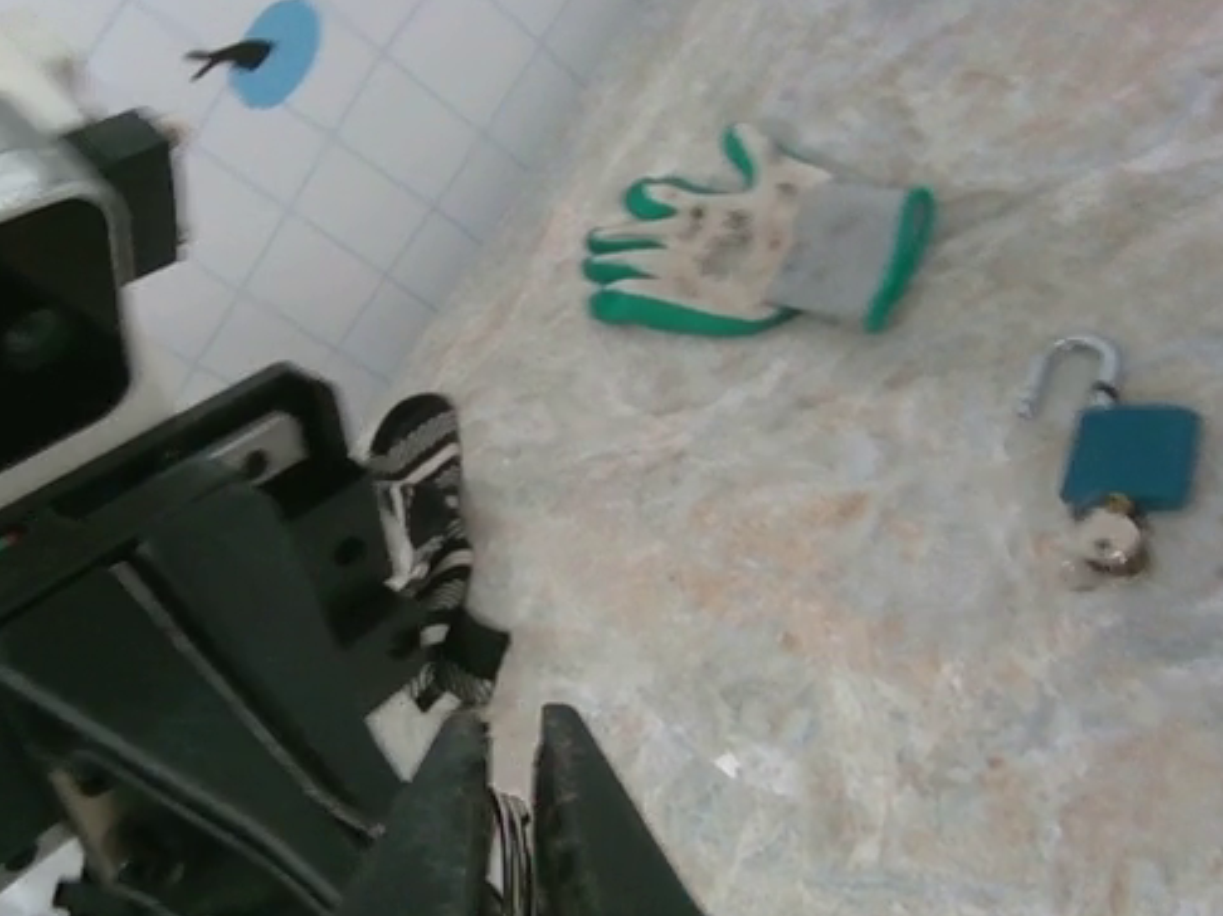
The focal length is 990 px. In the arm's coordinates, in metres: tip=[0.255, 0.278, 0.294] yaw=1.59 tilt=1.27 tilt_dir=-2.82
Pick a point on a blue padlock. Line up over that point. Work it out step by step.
Blue padlock: pixel (1123, 456)
Spot straight below the gripper: below the image
Offset right in the image ≈ 0.030 m
Offset up in the image ≈ 0.165 m
Image right, in the arm's axes = (cos(yaw), sin(yaw)) = (cos(1.59), sin(1.59)) = (-0.019, 1.000)
Image up, in the arm's axes = (-sin(yaw), cos(yaw)) = (-1.000, -0.019)
Move = offset right * image right + offset up * image up = 0.030 * (-0.019, 1.000) + 0.165 * (-1.000, -0.019) = (-0.166, 0.027) m
New position = tip + move = (0.255, 0.278) + (-0.166, 0.027) = (0.089, 0.305) m
Length of the move = sqrt((-0.166)^2 + 0.027^2) = 0.168 m
Lined up already (within 0.02 m)? 0.168 >= 0.02, so no
